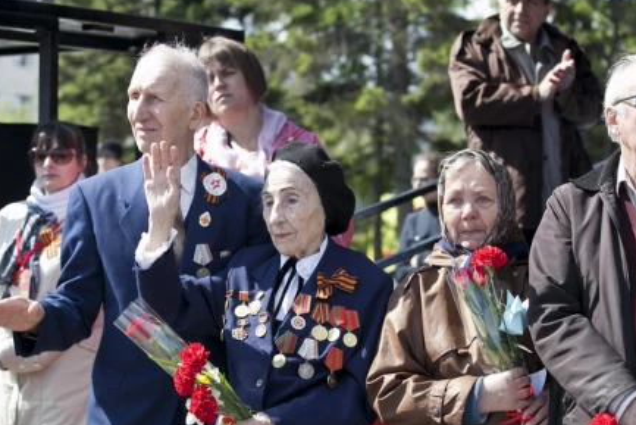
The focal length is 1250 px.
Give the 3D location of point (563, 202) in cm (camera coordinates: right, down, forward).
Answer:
(74, -3, 378)

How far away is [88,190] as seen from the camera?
4.12 m

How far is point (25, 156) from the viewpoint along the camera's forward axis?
20.3 ft

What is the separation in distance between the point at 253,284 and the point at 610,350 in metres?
1.11

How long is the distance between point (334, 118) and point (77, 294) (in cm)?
2228

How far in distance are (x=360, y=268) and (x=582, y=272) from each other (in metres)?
0.69

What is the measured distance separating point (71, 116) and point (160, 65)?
28.0 metres

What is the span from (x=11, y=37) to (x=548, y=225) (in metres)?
3.36

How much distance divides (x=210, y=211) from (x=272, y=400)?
691mm

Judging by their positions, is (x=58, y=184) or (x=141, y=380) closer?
(x=141, y=380)

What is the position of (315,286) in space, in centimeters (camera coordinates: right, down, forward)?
(-1, 23, 385)

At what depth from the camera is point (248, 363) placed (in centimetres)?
380

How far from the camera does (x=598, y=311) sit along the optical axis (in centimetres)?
360

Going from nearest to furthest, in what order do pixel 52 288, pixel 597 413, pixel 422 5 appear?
pixel 597 413
pixel 52 288
pixel 422 5

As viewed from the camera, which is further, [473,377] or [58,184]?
[58,184]

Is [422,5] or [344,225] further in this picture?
[422,5]

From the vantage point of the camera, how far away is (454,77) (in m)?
5.96

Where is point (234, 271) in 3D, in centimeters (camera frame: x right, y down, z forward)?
(-27, 19, 396)

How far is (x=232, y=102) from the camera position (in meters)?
5.29

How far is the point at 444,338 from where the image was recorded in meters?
3.78

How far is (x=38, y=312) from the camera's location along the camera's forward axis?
3.90 meters

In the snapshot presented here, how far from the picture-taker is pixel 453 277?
3763mm

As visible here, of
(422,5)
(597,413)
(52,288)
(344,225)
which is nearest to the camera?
(597,413)
